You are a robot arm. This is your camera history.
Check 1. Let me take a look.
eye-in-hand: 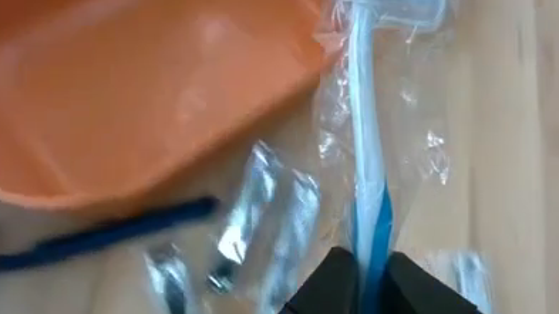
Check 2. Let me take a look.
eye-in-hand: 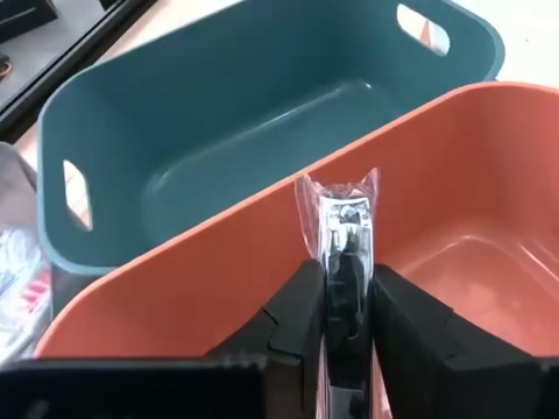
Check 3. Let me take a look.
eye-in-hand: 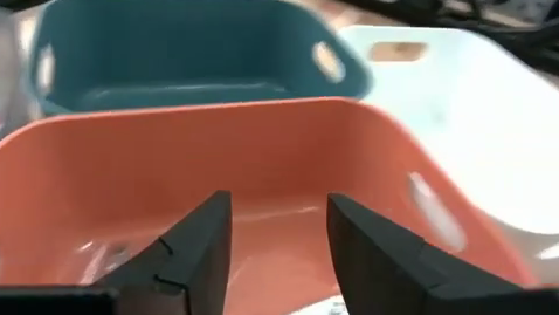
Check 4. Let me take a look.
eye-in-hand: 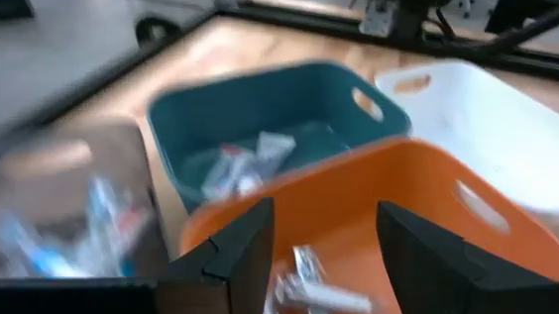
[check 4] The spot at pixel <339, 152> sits 34.7 centimetres from the camera.
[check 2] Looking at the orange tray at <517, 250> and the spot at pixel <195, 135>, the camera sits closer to the orange tray at <517, 250>.
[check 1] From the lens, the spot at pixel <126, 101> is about 25.3 centimetres away.
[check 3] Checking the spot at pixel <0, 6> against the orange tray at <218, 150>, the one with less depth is the orange tray at <218, 150>.
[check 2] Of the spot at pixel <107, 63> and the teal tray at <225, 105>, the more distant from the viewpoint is the teal tray at <225, 105>.
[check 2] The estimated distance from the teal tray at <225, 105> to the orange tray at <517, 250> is 19.3 centimetres.
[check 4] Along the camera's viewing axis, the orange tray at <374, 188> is 26.4 centimetres out.
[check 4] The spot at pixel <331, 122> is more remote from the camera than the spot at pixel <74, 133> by 12.2 centimetres.
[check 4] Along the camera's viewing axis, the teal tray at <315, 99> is 36.2 centimetres out.
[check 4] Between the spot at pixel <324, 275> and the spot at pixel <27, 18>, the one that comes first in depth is the spot at pixel <324, 275>.
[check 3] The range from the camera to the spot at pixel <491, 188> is 31.7 centimetres.
